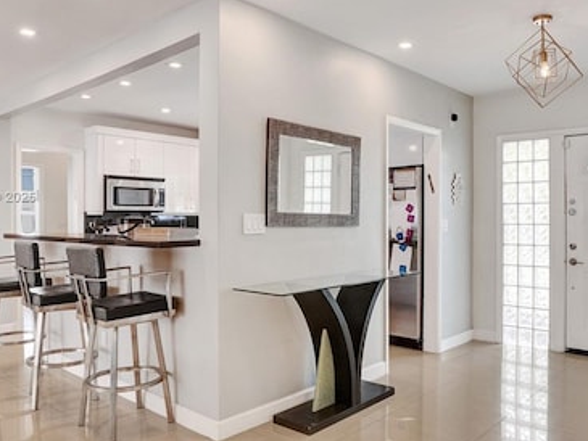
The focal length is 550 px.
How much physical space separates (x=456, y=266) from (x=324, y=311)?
2.34m

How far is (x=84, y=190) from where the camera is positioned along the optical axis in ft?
22.5

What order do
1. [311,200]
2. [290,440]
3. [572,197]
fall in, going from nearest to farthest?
[290,440] < [311,200] < [572,197]

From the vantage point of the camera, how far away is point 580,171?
15.8 ft

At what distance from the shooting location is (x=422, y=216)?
5.18 metres

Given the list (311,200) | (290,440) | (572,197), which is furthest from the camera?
(572,197)

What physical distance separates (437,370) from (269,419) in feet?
5.45

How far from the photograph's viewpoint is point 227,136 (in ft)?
10.5

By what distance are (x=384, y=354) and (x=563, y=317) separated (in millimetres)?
1860

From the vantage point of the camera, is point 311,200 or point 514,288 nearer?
point 311,200

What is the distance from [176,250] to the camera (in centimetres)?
350

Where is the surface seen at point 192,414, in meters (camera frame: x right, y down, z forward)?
(-0.59, 1.14, 3.34)

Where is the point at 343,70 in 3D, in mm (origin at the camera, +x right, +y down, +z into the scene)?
(376, -1116, 3982)

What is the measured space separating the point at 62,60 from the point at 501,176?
4145mm

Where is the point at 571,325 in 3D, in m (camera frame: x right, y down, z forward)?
(2.58, 0.98, 4.90)

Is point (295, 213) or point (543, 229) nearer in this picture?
point (295, 213)

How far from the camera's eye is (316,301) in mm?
3483

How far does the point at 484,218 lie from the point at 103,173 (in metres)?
4.32

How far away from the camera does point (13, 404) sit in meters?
3.87

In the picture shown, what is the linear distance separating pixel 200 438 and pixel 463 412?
1.64 meters

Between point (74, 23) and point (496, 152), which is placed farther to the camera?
point (496, 152)

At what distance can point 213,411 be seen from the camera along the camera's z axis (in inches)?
126

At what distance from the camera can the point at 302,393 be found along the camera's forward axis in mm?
3698
